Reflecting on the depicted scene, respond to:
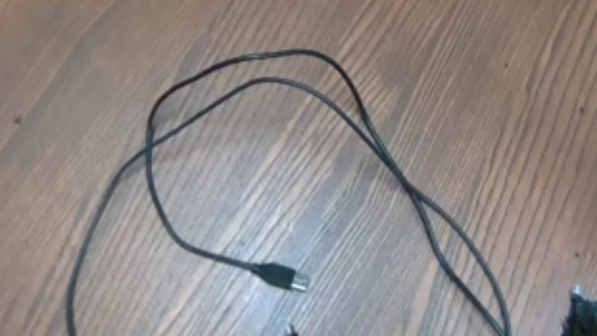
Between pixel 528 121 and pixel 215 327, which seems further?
pixel 528 121

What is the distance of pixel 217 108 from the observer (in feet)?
1.872

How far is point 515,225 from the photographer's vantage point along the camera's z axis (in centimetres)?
53.7

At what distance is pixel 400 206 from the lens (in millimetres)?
543

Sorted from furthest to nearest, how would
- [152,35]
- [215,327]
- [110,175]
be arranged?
[152,35], [110,175], [215,327]

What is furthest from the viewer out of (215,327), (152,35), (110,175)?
(152,35)

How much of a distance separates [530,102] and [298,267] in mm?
255

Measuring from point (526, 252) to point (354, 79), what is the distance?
208 millimetres

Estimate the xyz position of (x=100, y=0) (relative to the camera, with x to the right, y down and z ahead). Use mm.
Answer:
(-198, -167, 604)

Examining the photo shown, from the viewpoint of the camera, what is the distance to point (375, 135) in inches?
22.09

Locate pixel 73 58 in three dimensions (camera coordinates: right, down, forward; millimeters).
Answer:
(-218, -106, 587)

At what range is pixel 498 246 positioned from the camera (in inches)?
20.97

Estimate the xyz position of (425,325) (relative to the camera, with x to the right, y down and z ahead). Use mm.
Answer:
(101, 124, 517)

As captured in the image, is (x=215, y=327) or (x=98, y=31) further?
(x=98, y=31)

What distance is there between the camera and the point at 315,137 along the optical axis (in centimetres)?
56.1

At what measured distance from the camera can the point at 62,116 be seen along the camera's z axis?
57.1 cm

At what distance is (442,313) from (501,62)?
0.234m

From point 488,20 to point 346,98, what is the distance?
6.24 inches

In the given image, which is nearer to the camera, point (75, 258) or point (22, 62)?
point (75, 258)

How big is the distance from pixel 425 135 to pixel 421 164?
2.7cm

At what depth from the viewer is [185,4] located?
600 millimetres

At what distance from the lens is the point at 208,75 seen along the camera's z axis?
0.579 metres

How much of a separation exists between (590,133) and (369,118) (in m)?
0.193
